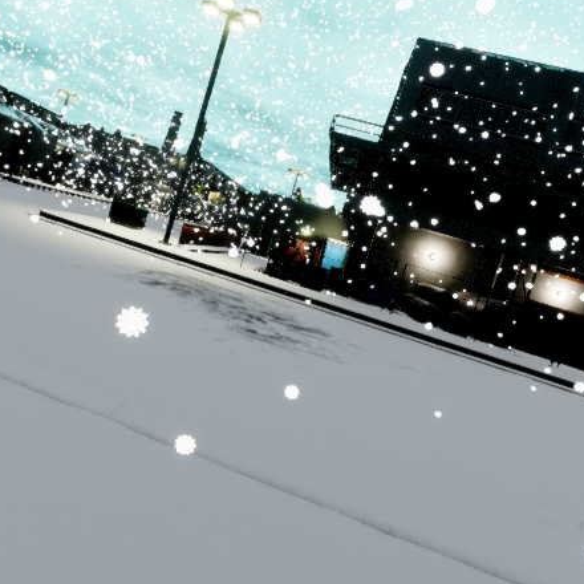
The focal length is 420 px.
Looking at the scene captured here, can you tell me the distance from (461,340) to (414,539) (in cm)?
1413

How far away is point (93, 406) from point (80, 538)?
3.97ft

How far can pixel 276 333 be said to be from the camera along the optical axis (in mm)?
8742

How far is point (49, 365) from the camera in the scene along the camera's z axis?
410cm

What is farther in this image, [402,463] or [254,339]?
[254,339]

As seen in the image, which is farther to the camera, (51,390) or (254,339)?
(254,339)

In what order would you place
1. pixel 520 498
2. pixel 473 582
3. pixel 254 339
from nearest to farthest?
pixel 473 582
pixel 520 498
pixel 254 339

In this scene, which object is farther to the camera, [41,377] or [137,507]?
[41,377]

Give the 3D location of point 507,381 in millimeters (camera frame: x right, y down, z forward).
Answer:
(5661, 2322, 11947)

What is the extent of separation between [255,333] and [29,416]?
18.1ft

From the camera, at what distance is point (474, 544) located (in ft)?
9.92

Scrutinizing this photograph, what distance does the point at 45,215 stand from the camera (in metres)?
15.2

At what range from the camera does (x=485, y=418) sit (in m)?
7.47

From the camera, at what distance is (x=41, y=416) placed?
2.76 meters

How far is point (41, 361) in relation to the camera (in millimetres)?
4120

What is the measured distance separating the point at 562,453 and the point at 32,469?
24.0 ft

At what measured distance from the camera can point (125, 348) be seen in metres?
5.22

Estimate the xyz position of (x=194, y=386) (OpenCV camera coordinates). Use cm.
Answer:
(-110, 104, 474)

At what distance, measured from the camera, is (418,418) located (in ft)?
20.7

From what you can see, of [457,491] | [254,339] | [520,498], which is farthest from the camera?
[254,339]

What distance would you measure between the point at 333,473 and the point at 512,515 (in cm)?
180

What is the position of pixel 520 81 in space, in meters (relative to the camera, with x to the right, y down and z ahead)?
(12.68, -11.79, 23.82)

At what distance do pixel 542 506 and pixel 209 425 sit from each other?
3543 millimetres
